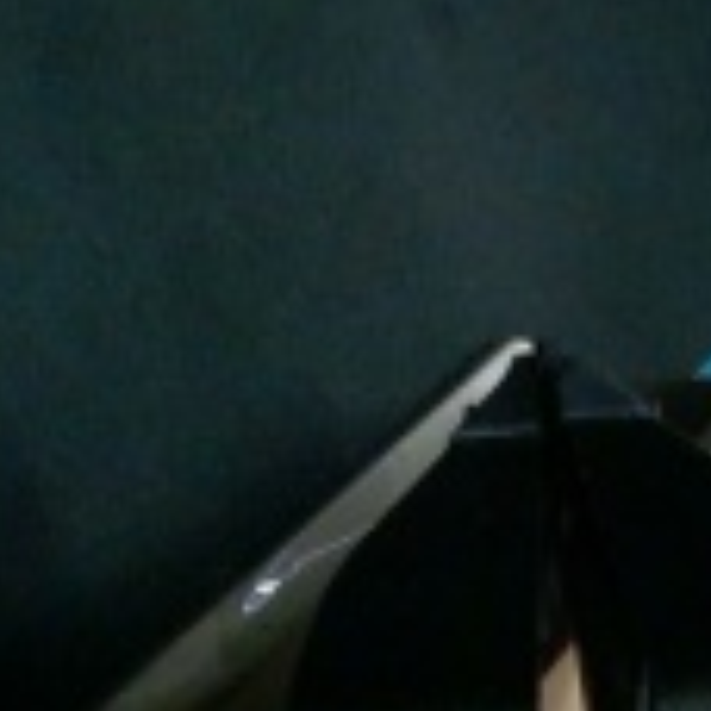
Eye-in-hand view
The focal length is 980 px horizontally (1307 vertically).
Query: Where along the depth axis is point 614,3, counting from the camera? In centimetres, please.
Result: That's 28.6 cm.
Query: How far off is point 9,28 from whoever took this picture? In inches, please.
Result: 8.4 in or so.
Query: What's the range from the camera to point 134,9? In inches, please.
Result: About 8.9 in from the camera.
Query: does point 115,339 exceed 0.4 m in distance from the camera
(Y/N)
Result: N.
